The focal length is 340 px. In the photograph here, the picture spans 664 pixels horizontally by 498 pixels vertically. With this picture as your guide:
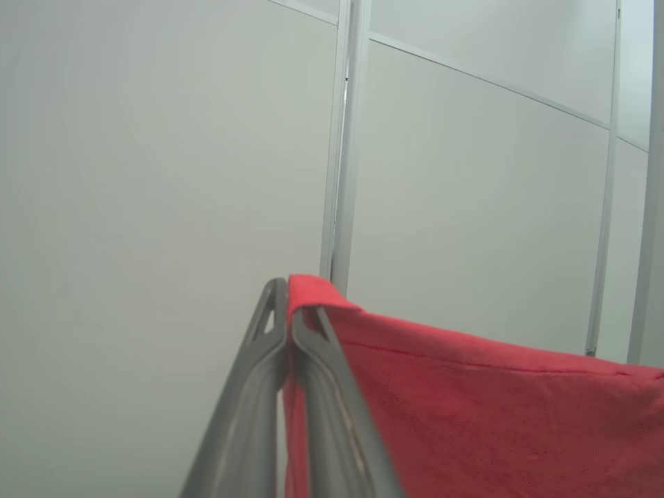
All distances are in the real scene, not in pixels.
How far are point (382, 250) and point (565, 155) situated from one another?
69.6 centimetres

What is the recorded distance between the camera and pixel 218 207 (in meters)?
0.610

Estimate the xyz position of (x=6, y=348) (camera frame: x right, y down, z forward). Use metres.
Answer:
(-0.491, 0.152, 0.455)

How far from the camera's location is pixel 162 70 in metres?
0.543

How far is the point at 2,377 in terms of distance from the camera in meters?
0.454

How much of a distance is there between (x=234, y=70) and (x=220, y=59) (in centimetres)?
3.2

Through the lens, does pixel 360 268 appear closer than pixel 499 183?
Yes

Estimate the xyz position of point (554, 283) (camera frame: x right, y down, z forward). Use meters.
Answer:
(0.658, 0.102, 1.076)

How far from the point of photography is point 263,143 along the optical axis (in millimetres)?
647

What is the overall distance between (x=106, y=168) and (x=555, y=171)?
115.4 cm

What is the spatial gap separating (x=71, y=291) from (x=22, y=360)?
4.90 inches

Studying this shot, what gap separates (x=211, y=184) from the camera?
0.601m

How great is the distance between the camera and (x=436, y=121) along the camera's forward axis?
0.849m

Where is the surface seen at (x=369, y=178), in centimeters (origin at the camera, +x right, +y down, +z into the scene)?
(8.2, -15.8, 77.5)

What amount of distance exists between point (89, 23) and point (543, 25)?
3.849ft

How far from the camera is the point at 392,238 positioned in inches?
32.01

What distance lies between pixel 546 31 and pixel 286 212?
97.6 cm

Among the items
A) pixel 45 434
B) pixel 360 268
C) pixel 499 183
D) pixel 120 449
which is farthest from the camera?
pixel 499 183

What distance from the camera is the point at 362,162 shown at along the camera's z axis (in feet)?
2.511

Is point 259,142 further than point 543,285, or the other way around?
point 543,285

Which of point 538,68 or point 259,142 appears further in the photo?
point 538,68

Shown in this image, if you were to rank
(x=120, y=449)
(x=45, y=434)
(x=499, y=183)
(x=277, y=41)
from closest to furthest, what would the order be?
(x=45, y=434) → (x=120, y=449) → (x=277, y=41) → (x=499, y=183)

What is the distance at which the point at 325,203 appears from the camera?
2.386 feet
